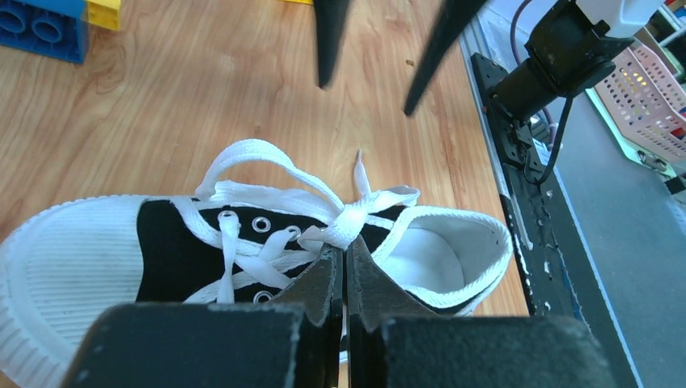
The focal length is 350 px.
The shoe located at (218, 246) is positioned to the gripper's left.
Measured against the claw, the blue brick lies left.
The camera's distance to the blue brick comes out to 19.9 cm.
